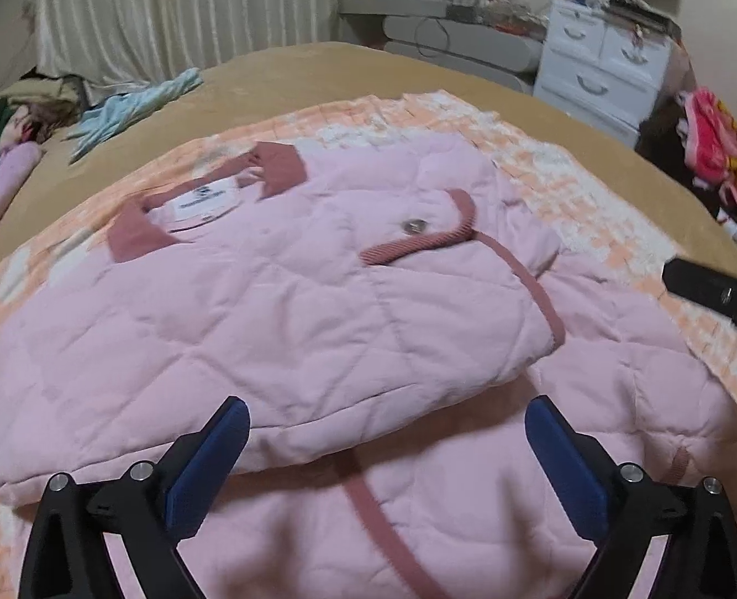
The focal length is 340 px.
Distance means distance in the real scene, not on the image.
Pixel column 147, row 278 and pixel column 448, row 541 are 8.9 in apart.
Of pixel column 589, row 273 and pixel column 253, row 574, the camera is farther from pixel column 589, row 273.
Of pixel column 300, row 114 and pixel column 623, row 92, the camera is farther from pixel column 623, row 92.
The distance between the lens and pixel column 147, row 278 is 7.2 in.
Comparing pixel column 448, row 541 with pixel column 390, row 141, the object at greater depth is pixel column 390, row 141.
